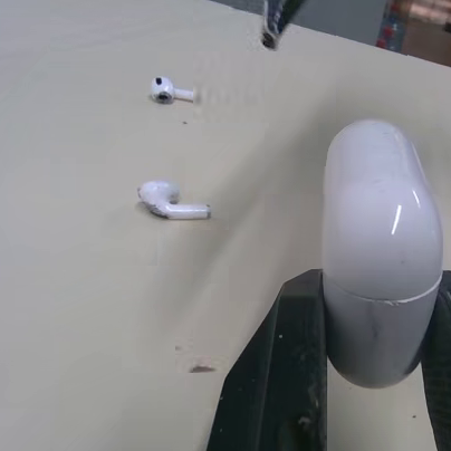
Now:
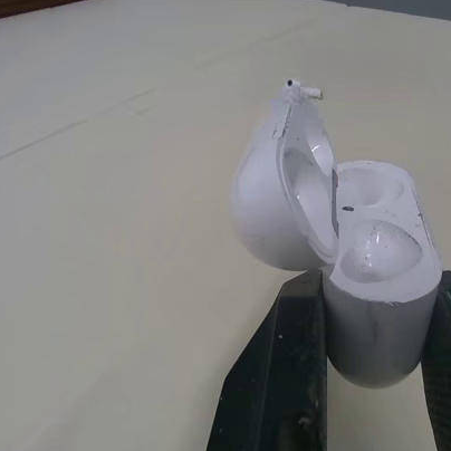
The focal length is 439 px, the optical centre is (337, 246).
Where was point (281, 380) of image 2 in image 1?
on the gripper
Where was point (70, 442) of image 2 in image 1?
out of view
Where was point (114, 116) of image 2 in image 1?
out of view
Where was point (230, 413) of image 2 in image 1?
on the gripper
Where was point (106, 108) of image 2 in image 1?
out of view
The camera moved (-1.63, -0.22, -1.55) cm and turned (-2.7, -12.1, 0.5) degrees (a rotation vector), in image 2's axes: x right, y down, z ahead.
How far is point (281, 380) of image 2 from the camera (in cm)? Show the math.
In image 1: it moves with the camera, so can't triangulate
Depth by eye: about 6.2 cm
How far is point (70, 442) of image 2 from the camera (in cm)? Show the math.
In image 1: out of view, so can't triangulate
Depth by eye: about 12.4 cm
